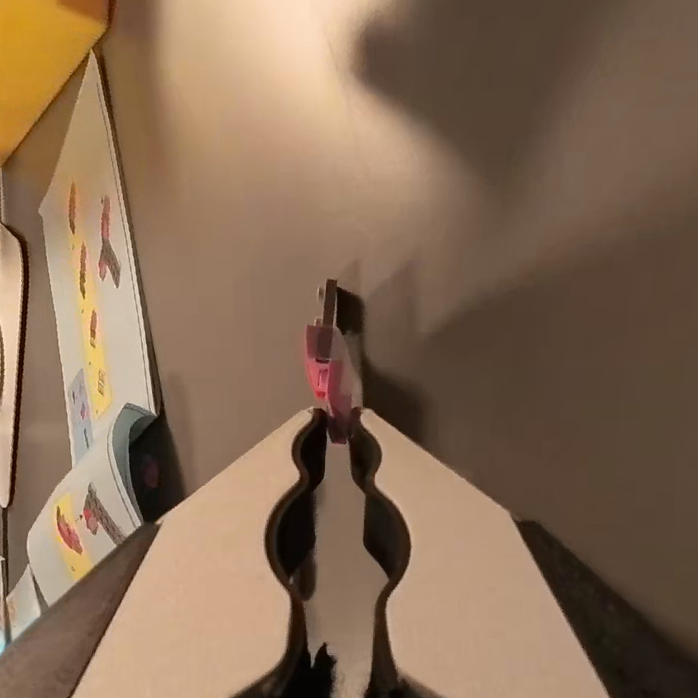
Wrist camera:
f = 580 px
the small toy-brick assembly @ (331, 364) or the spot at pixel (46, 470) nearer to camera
The small toy-brick assembly @ (331, 364) is the nearer one.
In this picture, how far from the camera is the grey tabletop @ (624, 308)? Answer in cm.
10.6 cm.
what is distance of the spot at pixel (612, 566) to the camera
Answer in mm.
I'd say 99 mm.
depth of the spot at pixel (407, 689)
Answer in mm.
Estimated at 62 mm.
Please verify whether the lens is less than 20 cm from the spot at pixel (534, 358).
yes
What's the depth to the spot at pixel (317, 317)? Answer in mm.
I'd say 171 mm.
